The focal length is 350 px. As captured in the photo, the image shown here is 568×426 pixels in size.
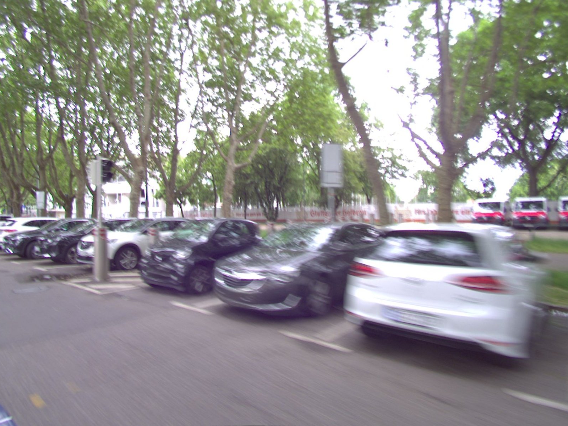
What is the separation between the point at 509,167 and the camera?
141ft

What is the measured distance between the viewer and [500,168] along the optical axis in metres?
43.4

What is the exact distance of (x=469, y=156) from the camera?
15.7m

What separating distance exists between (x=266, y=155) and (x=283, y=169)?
9.62 ft

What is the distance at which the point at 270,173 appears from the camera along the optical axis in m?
49.3

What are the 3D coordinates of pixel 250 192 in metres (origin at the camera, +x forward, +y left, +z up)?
(55.76, 5.30, 3.16)

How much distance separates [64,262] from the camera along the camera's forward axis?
9.80 metres

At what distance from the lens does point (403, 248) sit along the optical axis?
151 inches

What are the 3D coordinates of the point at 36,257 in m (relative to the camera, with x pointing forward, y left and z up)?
(10.96, 8.06, -1.40)

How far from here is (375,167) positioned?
9958 mm

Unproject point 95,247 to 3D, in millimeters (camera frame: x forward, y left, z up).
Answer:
(9652, 5336, -956)

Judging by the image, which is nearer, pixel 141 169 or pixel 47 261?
pixel 47 261

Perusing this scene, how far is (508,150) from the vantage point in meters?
39.5

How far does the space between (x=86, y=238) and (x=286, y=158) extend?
33525mm

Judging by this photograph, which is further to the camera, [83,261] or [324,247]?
[83,261]

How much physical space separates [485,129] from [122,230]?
97.5ft

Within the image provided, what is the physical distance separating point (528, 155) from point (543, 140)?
1.88 meters

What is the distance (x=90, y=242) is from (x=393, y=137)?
43.8 meters

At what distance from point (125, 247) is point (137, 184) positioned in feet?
30.2

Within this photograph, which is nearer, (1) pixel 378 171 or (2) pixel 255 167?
(1) pixel 378 171

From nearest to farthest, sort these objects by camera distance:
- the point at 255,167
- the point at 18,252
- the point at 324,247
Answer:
1. the point at 324,247
2. the point at 18,252
3. the point at 255,167

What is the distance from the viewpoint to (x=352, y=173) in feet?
132

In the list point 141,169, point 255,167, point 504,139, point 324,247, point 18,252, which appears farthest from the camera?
point 255,167
